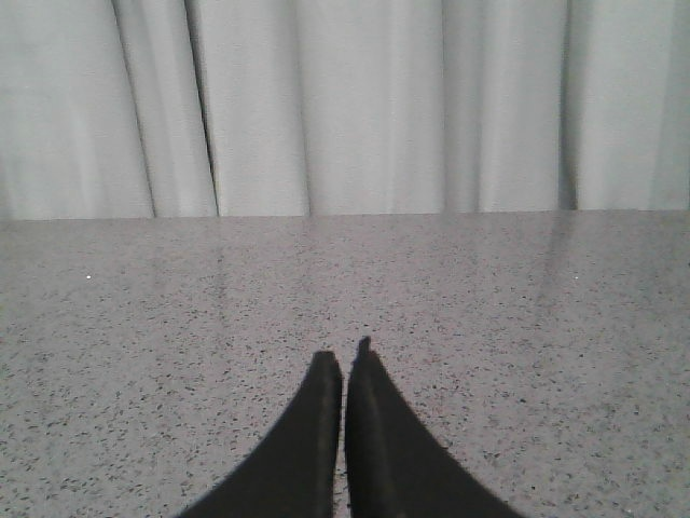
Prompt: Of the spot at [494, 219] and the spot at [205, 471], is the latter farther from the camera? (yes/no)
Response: no

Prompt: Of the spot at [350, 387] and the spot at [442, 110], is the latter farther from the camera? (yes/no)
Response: yes

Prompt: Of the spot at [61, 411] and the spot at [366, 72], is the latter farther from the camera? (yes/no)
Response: yes

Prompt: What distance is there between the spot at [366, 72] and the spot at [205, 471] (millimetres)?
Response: 460 millimeters

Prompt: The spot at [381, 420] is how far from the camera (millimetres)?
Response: 84 millimeters

